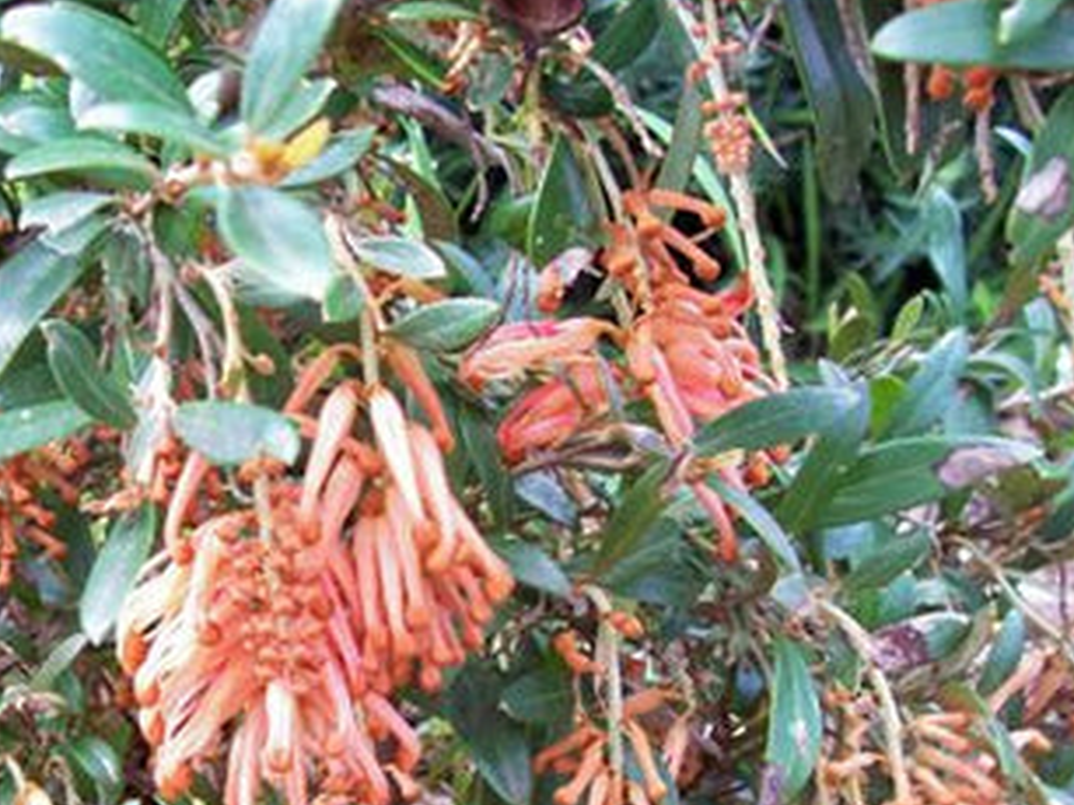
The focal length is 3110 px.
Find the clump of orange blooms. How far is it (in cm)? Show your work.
Location: (313, 607)
Endpoints: (225, 803), (418, 362)
Span in the image = √((418 - 225)² + (803 - 362)²) = 481 px
Actual span ≈ 9.0 cm
Distance = focal length · actual span / span in the image = 3110 · 9.0 / 481 = 58.2 cm
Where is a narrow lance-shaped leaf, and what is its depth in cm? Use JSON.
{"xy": [299, 22], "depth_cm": 51.4}
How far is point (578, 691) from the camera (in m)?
0.70
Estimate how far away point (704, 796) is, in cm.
80.2
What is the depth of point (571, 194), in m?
0.69
